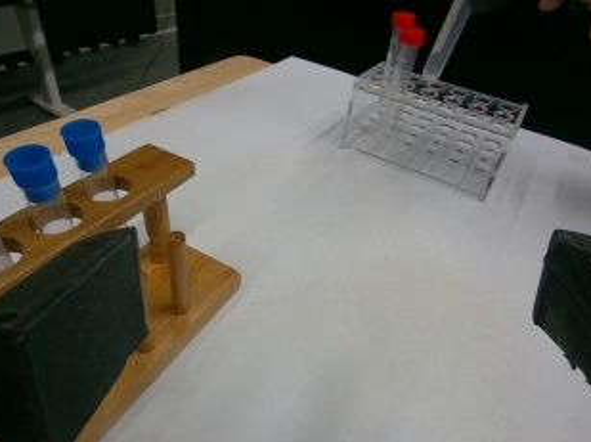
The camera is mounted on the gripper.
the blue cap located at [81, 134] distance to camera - 18 centimeters
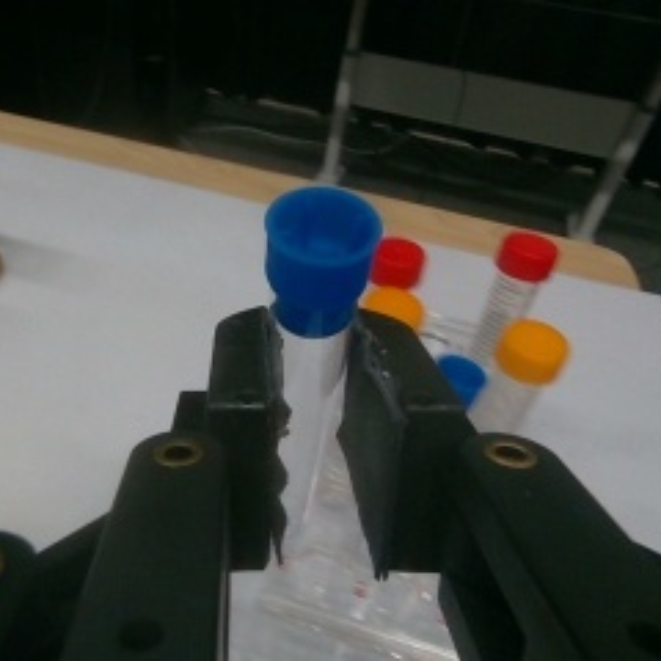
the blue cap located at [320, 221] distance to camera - 7 centimeters
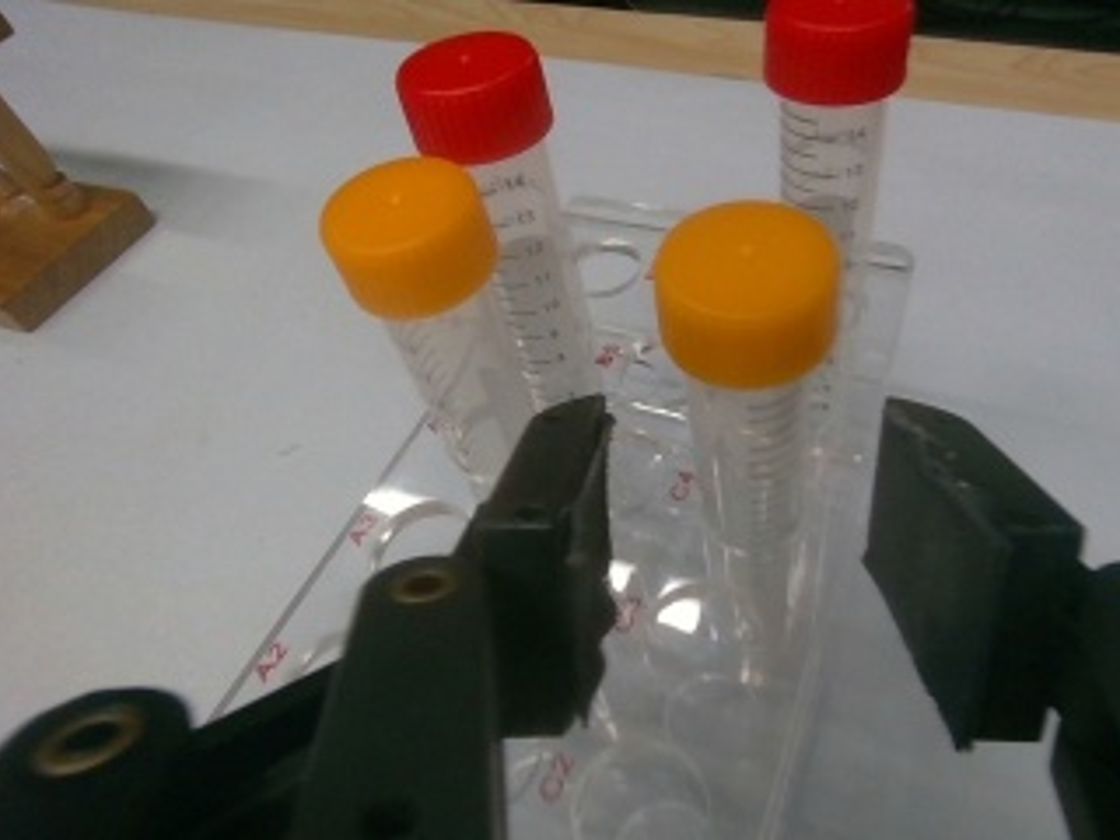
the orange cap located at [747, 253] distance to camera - 8 centimeters
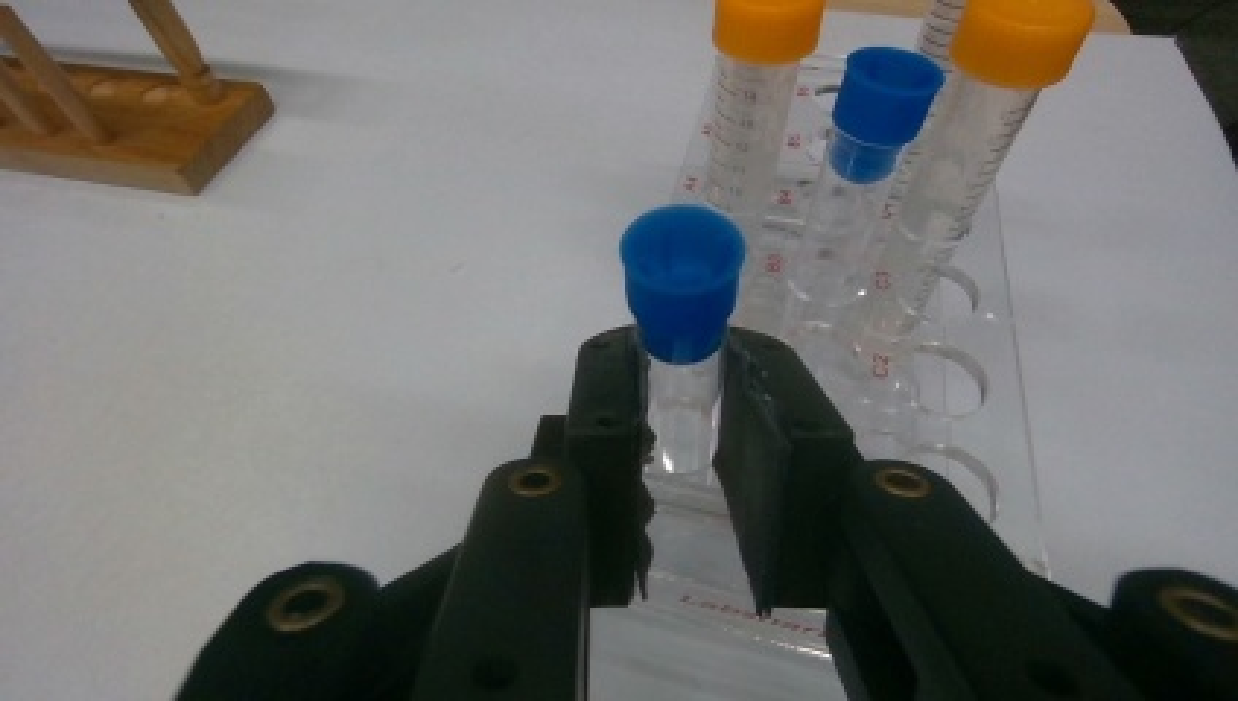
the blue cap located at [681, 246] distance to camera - 7 centimeters
